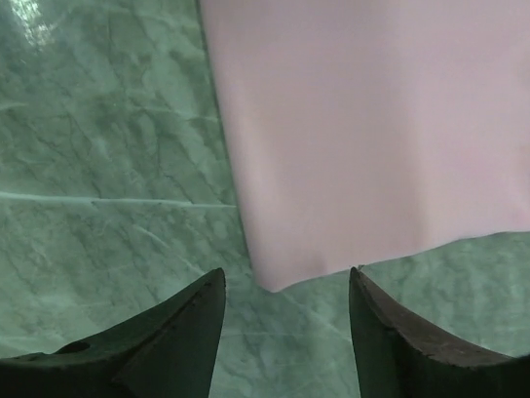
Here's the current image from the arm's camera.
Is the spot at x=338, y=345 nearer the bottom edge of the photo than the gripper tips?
Yes.
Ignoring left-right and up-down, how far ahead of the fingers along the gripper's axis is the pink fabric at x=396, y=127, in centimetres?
8.3 centimetres forward.
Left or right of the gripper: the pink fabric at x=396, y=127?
Right for the pink fabric at x=396, y=127.
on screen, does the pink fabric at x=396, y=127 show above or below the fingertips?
The pink fabric at x=396, y=127 appears above the fingertips in the camera image.
